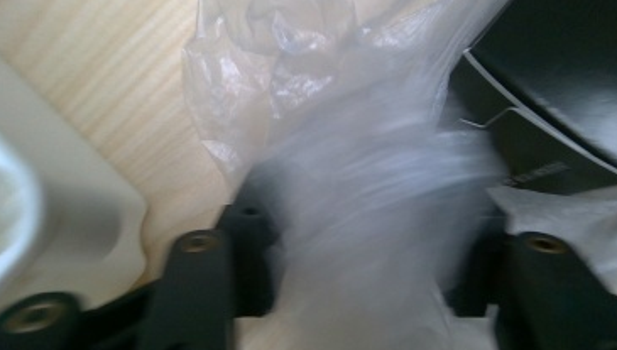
Measured point to point, the box at (577,70) and the spot at pixel (103,21) are 17.1 centimeters apart.
Taking depth into account, the spot at pixel (322,4) and the spot at pixel (73,266) are 10.9 centimeters apart.
The spot at pixel (73,266) has a depth from the camera of 7.6 centimeters.
The Euclidean distance from the spot at pixel (443,330) to the spot at pixel (97,151) measures 14.0 centimeters.
The picture puts the spot at pixel (97,151) at a depth of 14.7 centimeters.
Relative to the camera, the box at (577,70) sits at a depth of 8.0 centimeters.
Measured point to point, the spot at pixel (244,349) and the spot at pixel (611,171) are 12.0 centimeters apart.
